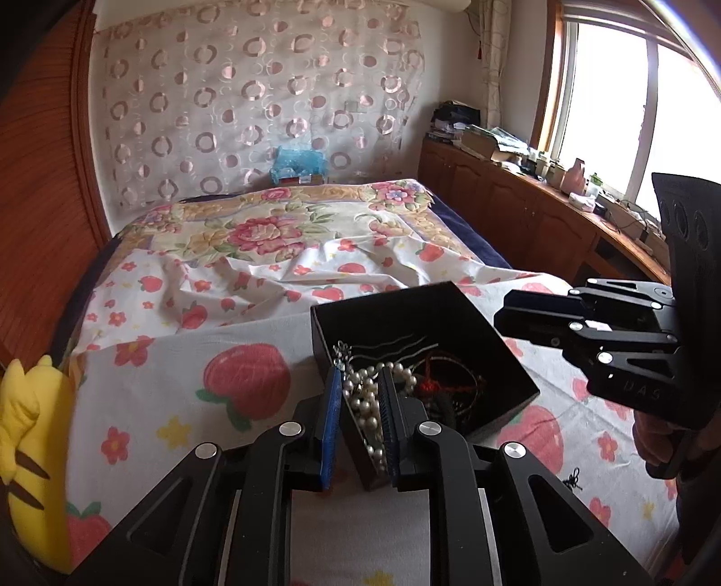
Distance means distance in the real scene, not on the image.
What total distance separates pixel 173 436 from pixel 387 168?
2183 mm

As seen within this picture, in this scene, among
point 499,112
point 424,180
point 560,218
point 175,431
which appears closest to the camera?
point 175,431

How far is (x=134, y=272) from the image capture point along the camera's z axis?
0.632 m

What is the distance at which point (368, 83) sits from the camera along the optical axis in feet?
4.789

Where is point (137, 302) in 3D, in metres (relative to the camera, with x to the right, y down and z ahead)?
(-0.589, -0.011, 0.558)

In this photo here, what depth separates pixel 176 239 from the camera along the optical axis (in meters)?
0.843

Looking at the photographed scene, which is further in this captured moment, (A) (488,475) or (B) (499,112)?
(B) (499,112)

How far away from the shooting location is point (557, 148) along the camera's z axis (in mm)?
1348

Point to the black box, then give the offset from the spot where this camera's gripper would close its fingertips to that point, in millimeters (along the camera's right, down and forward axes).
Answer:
(455,310), offset (84, -31, 103)

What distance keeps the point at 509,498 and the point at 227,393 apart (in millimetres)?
211

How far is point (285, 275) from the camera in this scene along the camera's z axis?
0.735 m

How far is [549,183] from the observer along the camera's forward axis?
1306mm

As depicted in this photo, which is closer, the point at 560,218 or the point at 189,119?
the point at 560,218

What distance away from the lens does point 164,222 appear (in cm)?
90.2

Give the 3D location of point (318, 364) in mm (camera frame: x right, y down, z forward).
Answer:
(-35, 48, 224)

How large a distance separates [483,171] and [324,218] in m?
1.121

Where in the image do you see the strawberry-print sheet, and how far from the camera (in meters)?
(243, 383), 0.208 meters

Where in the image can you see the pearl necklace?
(367, 405)

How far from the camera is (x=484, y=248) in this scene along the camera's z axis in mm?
1004

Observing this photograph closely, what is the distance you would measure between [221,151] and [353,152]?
3.081 feet
